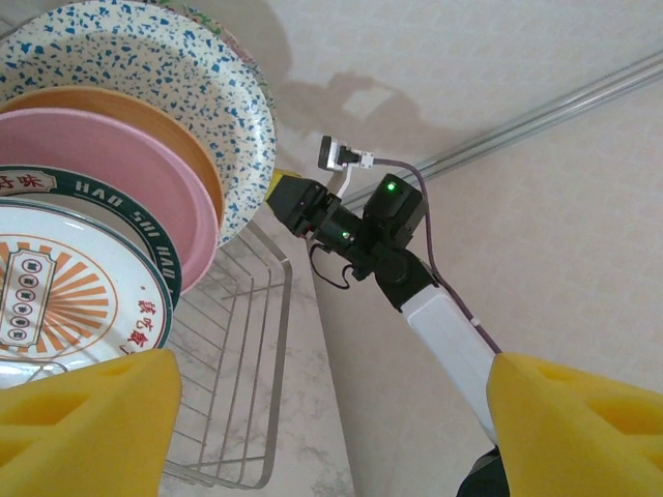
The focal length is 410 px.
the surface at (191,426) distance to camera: 47.4 cm
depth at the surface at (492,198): 82.4 cm
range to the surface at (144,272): 28.6 cm
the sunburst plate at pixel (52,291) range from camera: 28.3 cm
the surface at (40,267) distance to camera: 27.1 cm
